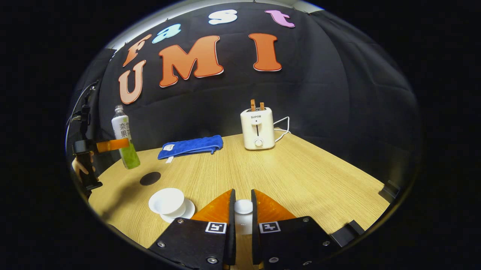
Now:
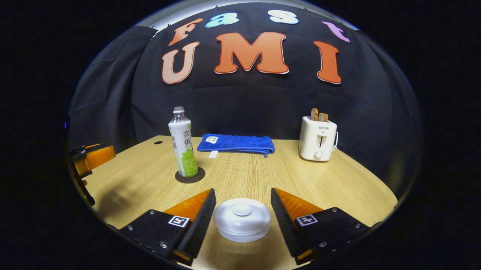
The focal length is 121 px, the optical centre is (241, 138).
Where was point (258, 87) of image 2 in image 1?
[198, 92]
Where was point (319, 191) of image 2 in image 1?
[254, 178]
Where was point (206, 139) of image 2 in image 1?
[164, 148]
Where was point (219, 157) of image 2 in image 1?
[174, 161]
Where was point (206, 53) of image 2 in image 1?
[152, 70]
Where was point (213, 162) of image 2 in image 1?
[168, 166]
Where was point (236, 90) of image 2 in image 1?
[180, 99]
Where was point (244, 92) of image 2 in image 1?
[187, 99]
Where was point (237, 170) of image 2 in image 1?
[185, 169]
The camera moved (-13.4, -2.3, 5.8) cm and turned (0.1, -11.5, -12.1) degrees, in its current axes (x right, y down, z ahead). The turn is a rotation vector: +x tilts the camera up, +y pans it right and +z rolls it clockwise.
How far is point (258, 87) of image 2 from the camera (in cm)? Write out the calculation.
Same point in image 1: (198, 92)
Lens distortion: too large to triangulate
Estimated depth ≈ 55.2 cm
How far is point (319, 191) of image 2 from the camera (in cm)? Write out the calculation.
Same point in image 1: (254, 178)
Lens distortion: too large to triangulate
Estimated depth ≈ 23.5 cm
